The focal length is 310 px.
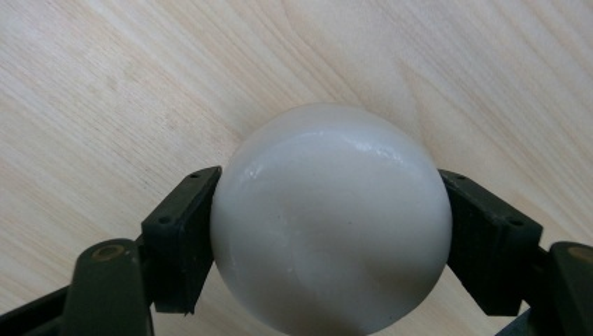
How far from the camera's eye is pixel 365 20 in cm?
12.7

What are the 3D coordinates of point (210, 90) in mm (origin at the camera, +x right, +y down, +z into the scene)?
(-37, -34, 133)

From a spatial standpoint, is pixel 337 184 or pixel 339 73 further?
pixel 339 73

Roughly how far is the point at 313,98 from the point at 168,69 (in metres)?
0.064

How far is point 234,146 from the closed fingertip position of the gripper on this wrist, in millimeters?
49

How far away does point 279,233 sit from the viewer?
2.90 inches

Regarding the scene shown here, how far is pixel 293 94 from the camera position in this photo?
0.134 m

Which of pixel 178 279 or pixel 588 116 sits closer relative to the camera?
pixel 178 279

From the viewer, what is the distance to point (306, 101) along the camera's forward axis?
0.444 feet

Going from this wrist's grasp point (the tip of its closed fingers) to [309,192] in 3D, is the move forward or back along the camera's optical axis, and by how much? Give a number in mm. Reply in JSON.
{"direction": "back", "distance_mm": 41}

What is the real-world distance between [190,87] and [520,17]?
0.144 meters

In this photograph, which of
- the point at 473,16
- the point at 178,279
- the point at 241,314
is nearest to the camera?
the point at 178,279

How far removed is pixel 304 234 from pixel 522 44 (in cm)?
13.1

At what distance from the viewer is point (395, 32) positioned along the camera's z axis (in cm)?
12.8

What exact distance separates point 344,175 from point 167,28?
10.5 centimetres

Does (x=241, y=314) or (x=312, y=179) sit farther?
(x=241, y=314)

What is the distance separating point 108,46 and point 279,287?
0.122 m

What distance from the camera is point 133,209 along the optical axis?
147 millimetres

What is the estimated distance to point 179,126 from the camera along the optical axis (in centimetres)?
13.7

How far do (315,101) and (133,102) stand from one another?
3.17 inches

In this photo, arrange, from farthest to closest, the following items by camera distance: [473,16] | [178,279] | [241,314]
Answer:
[241,314]
[473,16]
[178,279]

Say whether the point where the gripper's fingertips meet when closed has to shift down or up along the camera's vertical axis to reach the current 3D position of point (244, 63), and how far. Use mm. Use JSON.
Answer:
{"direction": "up", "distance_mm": 51}

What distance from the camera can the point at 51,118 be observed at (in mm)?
135

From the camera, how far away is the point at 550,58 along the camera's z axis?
132mm

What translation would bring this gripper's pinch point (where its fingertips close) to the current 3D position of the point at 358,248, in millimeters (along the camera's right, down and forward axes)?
(6, 13, -39)

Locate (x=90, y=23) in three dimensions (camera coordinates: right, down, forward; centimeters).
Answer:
(-8.6, -6.0, 12.5)

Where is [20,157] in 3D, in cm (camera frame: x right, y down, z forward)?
(-12.8, -0.5, 14.0)
